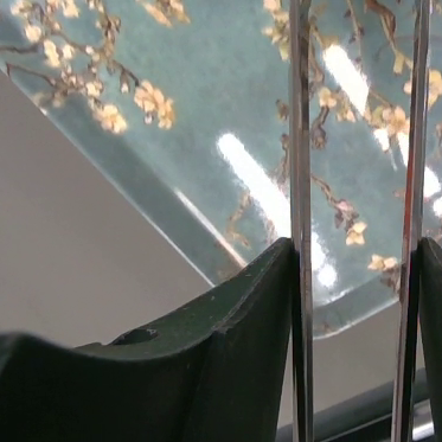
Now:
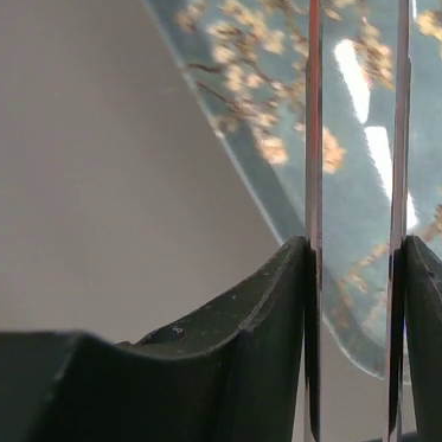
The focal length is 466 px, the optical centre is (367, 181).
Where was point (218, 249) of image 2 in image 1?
[105, 233]
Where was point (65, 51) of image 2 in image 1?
out of view
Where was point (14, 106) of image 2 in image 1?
out of view
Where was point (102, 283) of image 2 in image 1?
[24, 291]
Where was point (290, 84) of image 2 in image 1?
[100, 45]
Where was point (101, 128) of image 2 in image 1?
out of view
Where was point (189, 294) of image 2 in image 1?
[98, 285]
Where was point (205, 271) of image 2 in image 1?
[103, 259]
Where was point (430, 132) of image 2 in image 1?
[242, 57]
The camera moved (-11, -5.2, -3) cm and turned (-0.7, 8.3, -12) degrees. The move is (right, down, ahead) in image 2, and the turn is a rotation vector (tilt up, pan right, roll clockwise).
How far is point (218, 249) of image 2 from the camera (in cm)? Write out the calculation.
In image 1: (105, 233)
Lens distortion: small
Corrected for the turn = (105, 233) rotated by (0.7, -8.3, 12) degrees = (3, 164)
Disparity in x = 3 − 218 = -215 px
Pixels from centre = 3 − 367 = -364 px
Depth = (focal length × move right − pixels from centre × move ahead) / disparity = (466 × (-11) − (-364) × (-3)) / (-215) = (-5126 − 1092) / (-215) = -6218 / (-215) = 28.9 cm
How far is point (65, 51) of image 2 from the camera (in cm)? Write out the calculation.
In image 1: out of view, so can't triangulate
Depth ≈ 24.9 cm
